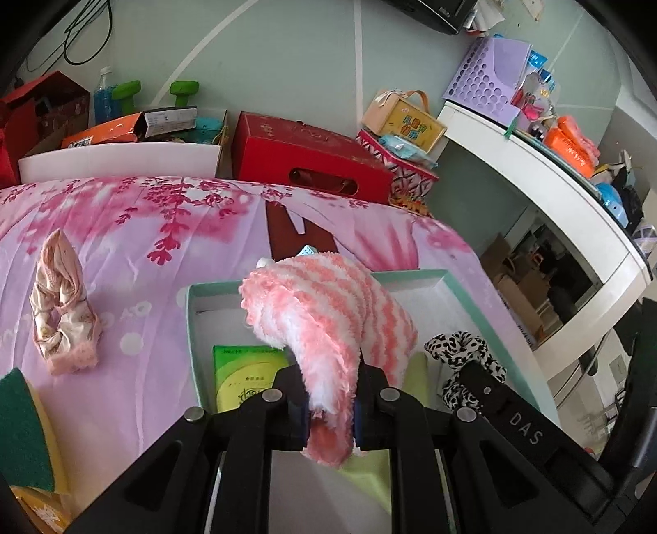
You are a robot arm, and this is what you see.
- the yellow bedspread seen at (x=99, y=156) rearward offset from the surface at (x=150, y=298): no yellow bedspread visible
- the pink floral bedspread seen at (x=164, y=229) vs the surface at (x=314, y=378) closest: the surface at (x=314, y=378)
